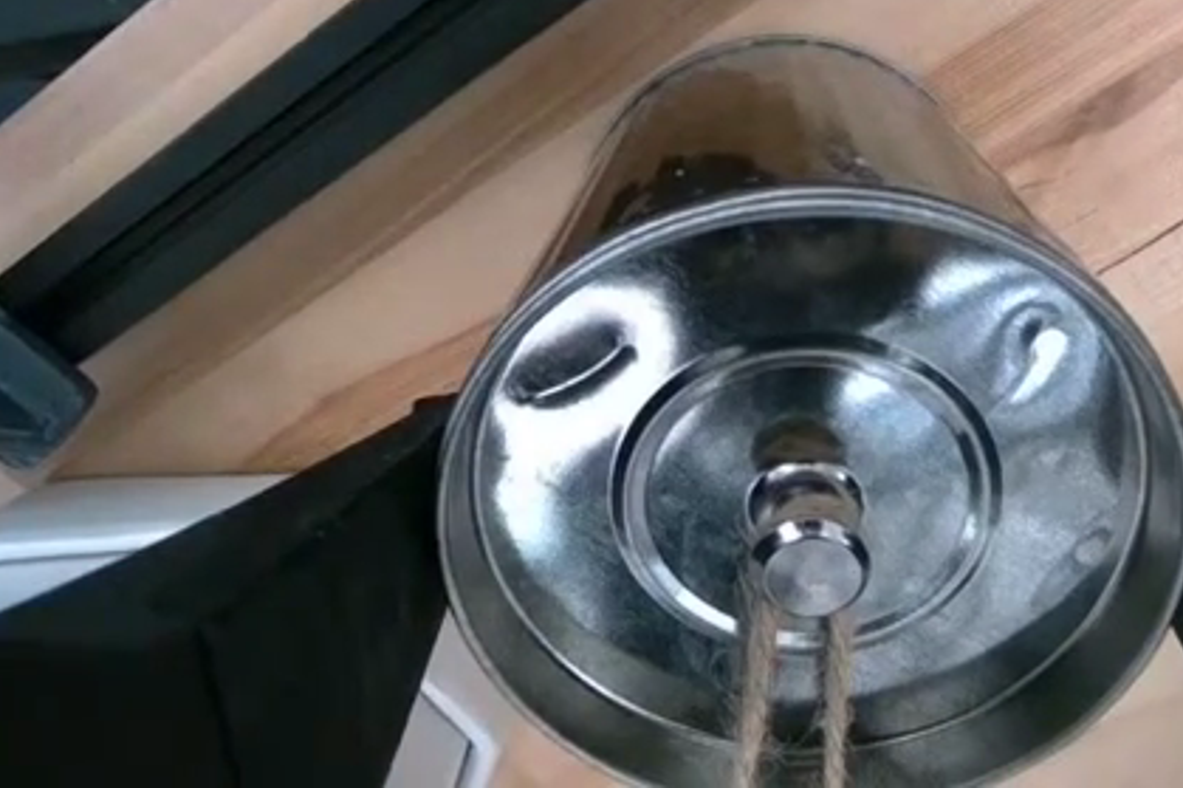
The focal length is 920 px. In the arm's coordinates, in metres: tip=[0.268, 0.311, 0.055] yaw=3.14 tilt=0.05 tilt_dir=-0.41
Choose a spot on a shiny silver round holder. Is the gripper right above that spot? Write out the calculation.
Shiny silver round holder: at (817, 394)
Spot straight below the gripper: (806, 447)
Gap right in the picture ≈ 0.000 m
Gap up in the picture ≈ 0.016 m
Picture right, in the arm's axes = (cos(yaw), sin(yaw)) = (cos(3.14), sin(3.14)) = (-1.000, 0.002)
Picture up, in the arm's axes = (-sin(yaw), cos(yaw)) = (-0.002, -1.000)
Move = gap right × picture right + gap up × picture up = 0.000 × (-1.000, 0.002) + 0.016 × (-0.002, -1.000) = (0.000, -0.016) m
Goal = tip + move = (0.268, 0.311) + (0.000, -0.016) = (0.268, 0.295) m
Length of the move = √(0.000² + (-0.016)²) = 0.016 m
Lined up (within 0.02 m)? 0.016 < 0.02, so yes
